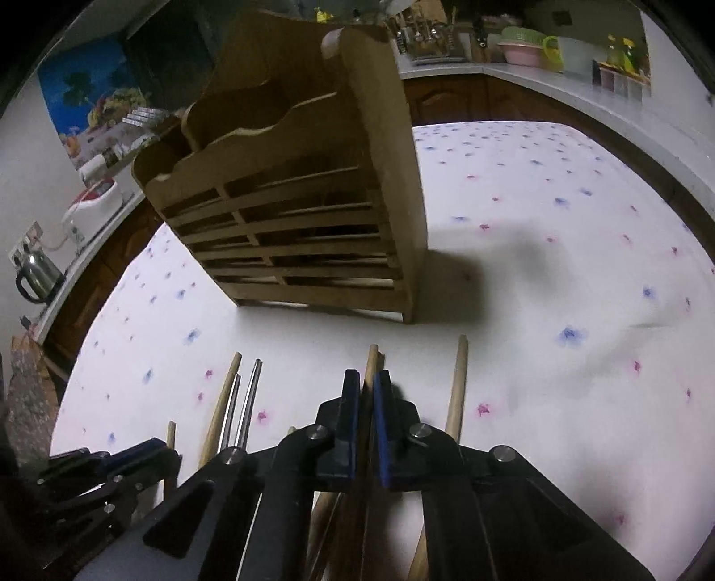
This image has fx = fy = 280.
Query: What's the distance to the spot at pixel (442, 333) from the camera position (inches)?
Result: 5.3 inches
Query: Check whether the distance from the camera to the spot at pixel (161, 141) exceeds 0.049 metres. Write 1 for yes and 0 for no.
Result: 1
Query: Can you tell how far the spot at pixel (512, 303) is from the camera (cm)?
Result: 13.3 centimetres
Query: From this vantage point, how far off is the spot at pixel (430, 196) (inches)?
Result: 8.5 inches
